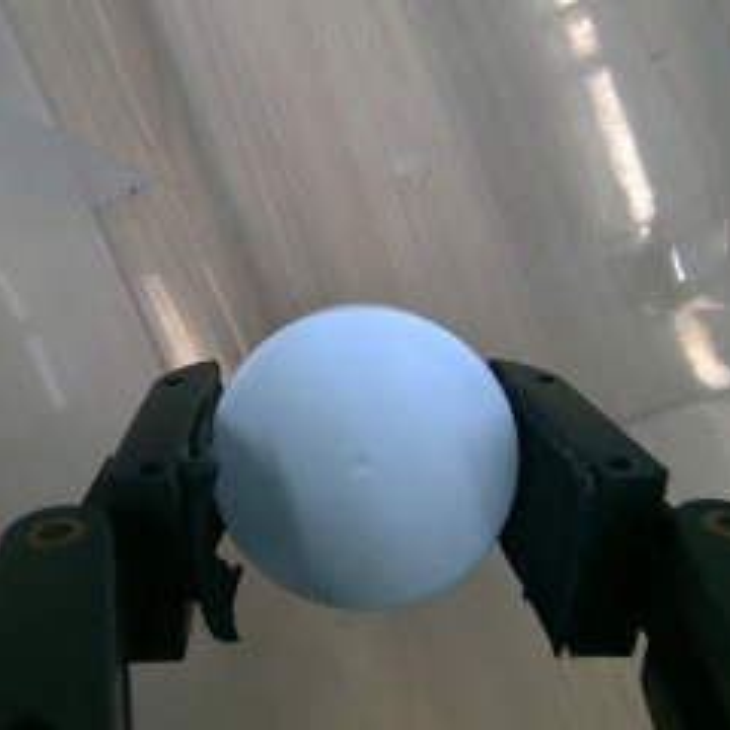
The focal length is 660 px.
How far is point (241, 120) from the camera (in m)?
0.14
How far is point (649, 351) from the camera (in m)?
0.15
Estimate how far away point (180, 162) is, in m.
0.15
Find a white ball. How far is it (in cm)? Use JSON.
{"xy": [369, 454], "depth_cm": 8.5}
